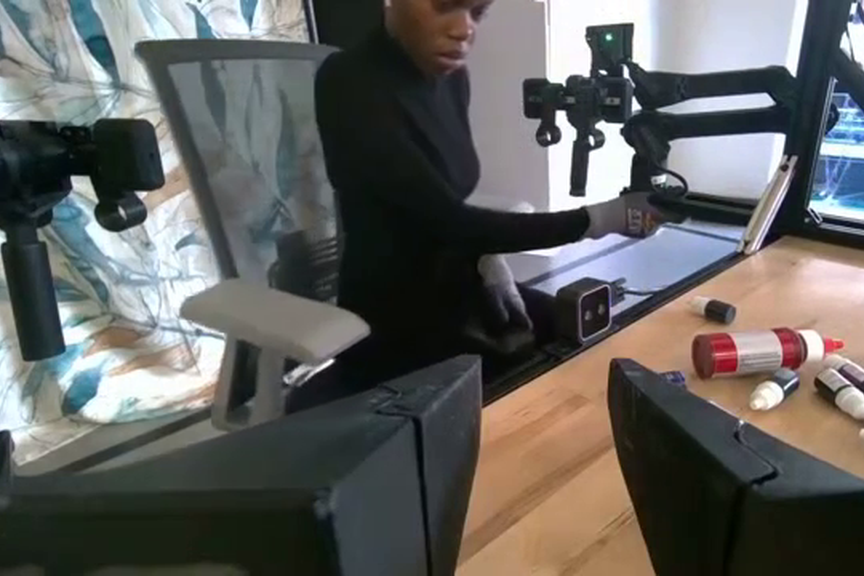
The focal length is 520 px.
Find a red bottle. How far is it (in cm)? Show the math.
Location: (743, 352)
Edges: (693, 356), (842, 345)
Apparent size = sqrt((842 - 693)^2 + (356 - 345)^2) = 149 px
Real size: about 12.4 cm
Depth = focal length * real size / apparent size = 520 * 12.4 / 149 = 43.3 cm
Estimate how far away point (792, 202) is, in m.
0.698
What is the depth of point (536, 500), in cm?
31.7
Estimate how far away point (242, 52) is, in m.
0.654
